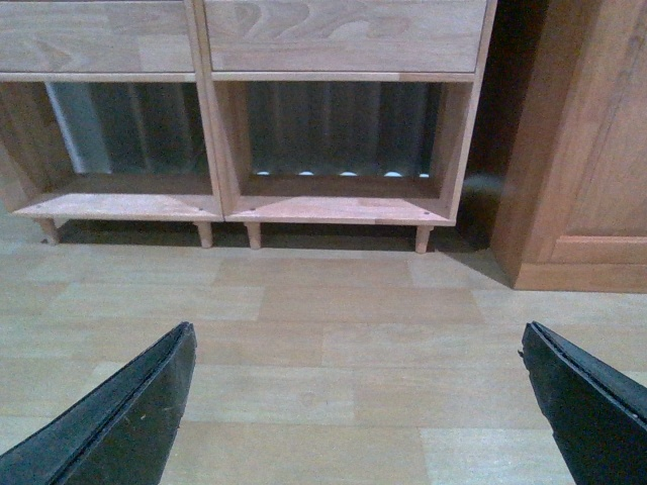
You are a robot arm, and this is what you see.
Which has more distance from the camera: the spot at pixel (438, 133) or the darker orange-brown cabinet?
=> the spot at pixel (438, 133)
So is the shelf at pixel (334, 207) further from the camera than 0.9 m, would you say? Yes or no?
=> yes
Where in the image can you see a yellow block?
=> yellow block not visible
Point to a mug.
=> no mug in this image
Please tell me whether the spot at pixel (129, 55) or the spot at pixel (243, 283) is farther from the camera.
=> the spot at pixel (243, 283)
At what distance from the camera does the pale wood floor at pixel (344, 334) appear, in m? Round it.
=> 0.84 m
